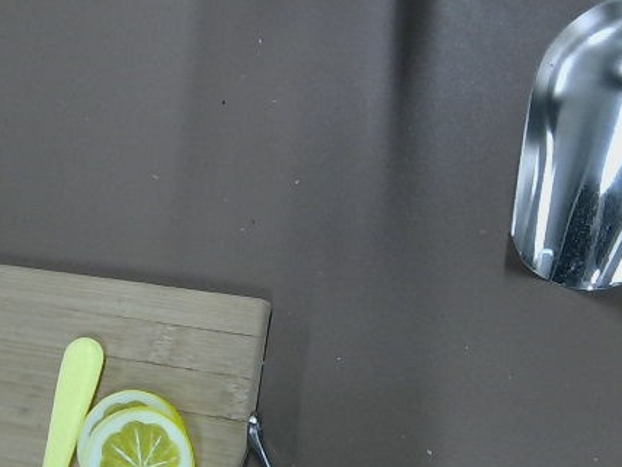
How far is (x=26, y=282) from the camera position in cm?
39.3

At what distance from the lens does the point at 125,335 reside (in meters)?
0.376

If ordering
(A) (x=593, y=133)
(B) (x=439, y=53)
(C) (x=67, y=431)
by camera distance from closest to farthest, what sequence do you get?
1. (A) (x=593, y=133)
2. (C) (x=67, y=431)
3. (B) (x=439, y=53)

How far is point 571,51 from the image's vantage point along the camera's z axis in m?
0.341

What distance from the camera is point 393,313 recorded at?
0.369 m

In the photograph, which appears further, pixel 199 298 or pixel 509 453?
pixel 199 298

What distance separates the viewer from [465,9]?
395 mm

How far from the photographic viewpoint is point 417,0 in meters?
0.401

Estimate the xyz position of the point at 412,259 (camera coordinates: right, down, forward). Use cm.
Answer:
(5.6, 1.5, 37.3)

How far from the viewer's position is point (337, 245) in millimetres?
382

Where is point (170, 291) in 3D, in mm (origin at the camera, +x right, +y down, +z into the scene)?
(-77, 32, 377)

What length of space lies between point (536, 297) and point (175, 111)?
0.239 m

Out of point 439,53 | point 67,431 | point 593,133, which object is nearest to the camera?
point 593,133

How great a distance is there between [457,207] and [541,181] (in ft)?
0.164

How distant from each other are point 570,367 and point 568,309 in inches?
1.21

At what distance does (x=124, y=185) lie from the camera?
0.412 meters

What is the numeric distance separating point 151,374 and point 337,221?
0.434ft

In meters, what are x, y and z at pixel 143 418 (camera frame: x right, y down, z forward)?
(-0.086, 0.095, 0.349)

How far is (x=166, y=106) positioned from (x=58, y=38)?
89 millimetres

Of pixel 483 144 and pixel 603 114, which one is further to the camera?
pixel 483 144

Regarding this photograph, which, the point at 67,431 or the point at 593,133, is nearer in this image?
the point at 593,133

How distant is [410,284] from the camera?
37.0 centimetres

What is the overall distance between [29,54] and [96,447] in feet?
0.822
